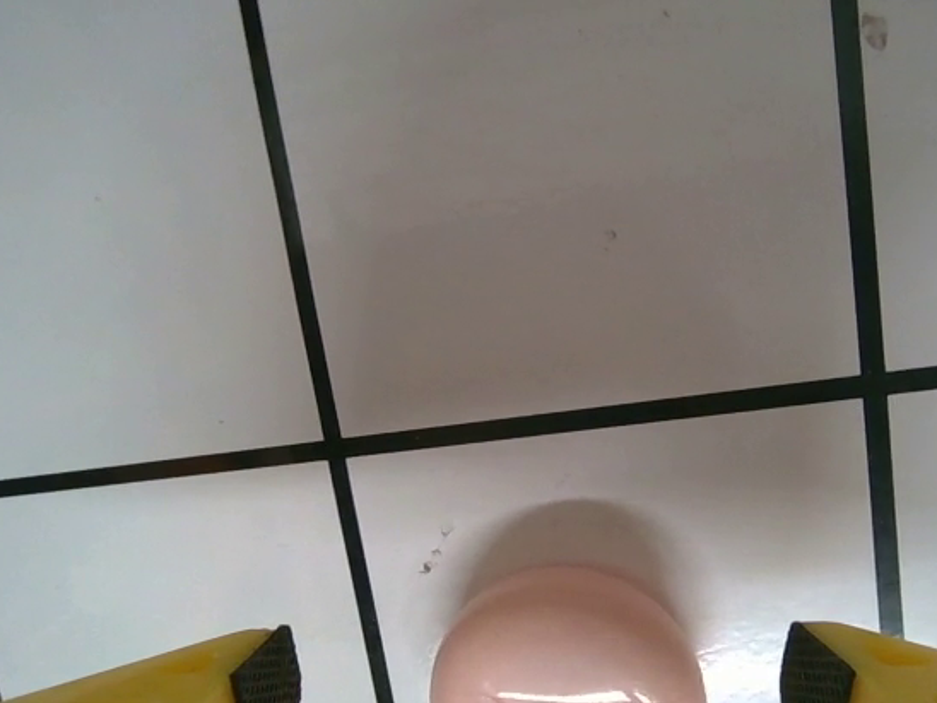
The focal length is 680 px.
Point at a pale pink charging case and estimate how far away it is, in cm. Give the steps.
Pixel: (570, 695)
Edge pixels: (431, 691), (703, 691)
Size in pixels = 703 - 431 = 272 px
Physical size ≈ 4.7 cm
Distance = focal length * physical size / size in pixels = 680 * 4.7 / 272 = 11.8 cm
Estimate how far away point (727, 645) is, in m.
0.13
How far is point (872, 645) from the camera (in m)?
0.08
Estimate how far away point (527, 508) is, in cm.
12.8
